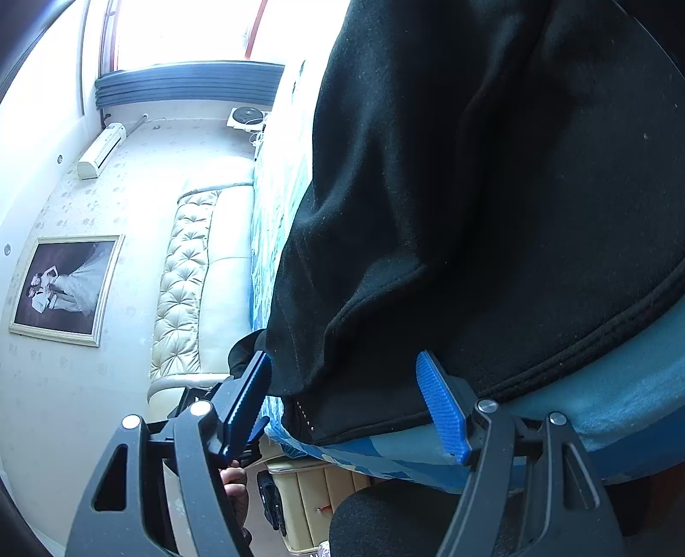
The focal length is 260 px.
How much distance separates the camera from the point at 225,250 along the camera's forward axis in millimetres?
1292

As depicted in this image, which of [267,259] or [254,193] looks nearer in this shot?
[267,259]

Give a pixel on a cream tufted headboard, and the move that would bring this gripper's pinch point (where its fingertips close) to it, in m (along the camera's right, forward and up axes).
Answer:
[189,279], offset (-0.825, 1.084, 0.090)

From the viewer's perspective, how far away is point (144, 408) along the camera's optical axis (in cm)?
100.3

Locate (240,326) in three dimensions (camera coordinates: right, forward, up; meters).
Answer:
(-0.477, 1.126, -0.171)

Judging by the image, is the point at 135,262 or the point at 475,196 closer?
the point at 475,196

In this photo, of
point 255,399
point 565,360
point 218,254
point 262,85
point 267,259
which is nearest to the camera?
point 565,360

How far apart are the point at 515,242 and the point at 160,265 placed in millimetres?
1855

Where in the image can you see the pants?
(492,193)

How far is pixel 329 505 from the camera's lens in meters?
0.862

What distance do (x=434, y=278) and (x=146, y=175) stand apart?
8.650 ft

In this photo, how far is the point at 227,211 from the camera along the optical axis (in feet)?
4.671

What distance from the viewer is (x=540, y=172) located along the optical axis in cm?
7.4

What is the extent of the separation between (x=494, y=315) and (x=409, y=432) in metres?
0.099

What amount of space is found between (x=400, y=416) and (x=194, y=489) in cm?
13.7

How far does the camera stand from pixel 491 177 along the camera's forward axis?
97 mm

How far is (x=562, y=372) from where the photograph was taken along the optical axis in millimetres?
66

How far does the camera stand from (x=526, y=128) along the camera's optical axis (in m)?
0.074

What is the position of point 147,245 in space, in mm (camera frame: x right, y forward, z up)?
(-1385, 1441, 306)
